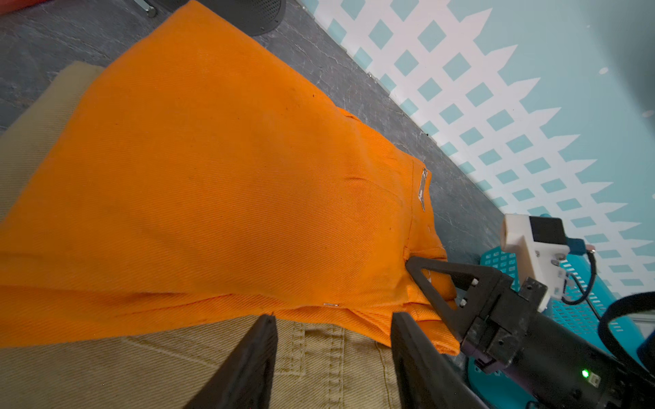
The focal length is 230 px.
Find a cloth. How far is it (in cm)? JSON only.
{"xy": [237, 205], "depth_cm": 16.2}
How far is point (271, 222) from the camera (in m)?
0.171
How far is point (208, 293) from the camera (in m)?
0.141
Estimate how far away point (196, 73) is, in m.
0.184
